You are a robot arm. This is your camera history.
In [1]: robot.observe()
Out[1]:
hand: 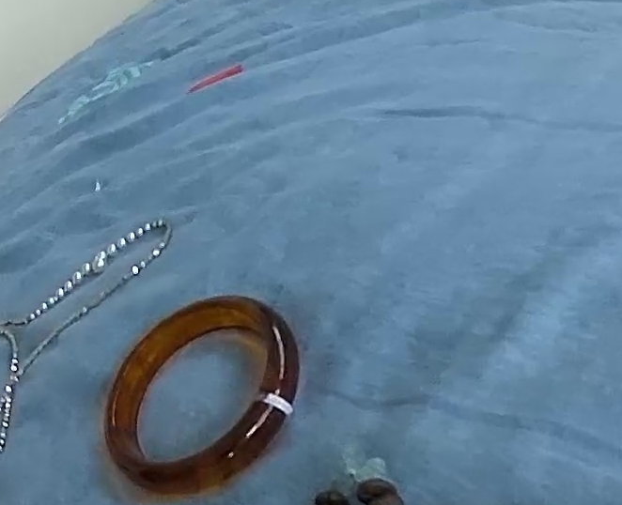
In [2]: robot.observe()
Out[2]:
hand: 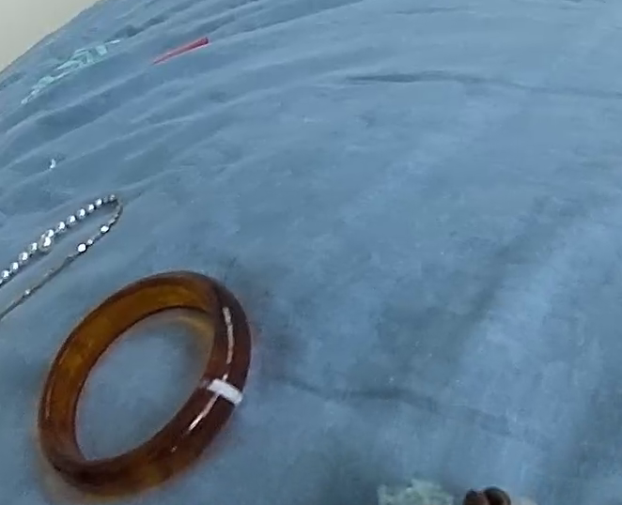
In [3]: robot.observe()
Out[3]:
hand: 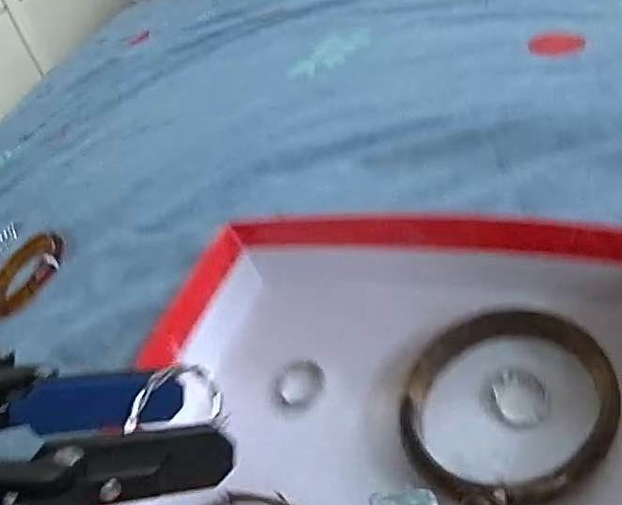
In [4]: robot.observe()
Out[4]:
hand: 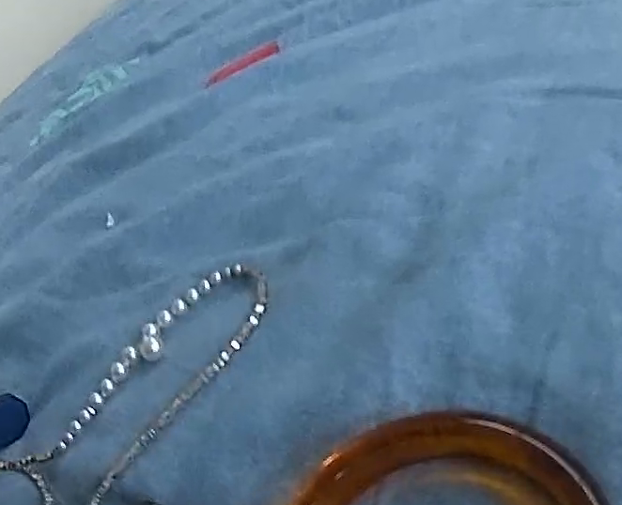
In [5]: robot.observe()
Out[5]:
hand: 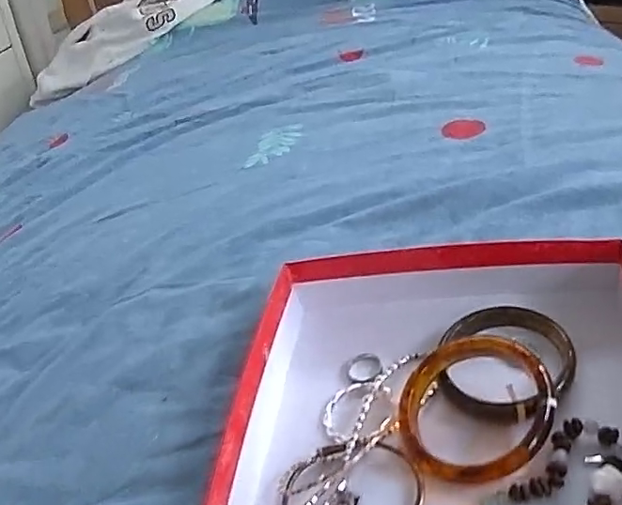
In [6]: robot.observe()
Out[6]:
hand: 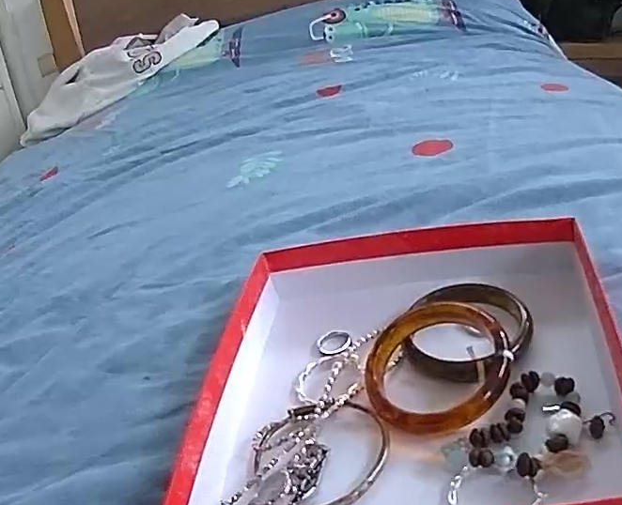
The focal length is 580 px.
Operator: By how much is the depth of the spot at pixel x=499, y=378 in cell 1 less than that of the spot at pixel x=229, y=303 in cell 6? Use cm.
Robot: 23.7 cm
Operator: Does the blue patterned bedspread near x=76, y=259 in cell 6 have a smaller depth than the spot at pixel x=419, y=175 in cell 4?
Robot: no
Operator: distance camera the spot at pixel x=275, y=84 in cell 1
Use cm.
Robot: approximately 37.5 cm
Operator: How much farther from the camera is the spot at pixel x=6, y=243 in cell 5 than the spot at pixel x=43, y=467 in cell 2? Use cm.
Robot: 48.7 cm
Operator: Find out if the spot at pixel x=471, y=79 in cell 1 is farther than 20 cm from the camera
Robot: yes
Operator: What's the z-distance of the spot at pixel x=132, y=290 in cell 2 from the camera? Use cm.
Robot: approximately 19.2 cm
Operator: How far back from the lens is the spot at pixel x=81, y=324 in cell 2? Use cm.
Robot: approximately 19.1 cm
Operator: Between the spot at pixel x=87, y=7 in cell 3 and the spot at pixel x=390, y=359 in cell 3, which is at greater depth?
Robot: the spot at pixel x=87, y=7 in cell 3
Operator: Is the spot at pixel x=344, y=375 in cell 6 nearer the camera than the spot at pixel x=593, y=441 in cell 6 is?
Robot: no
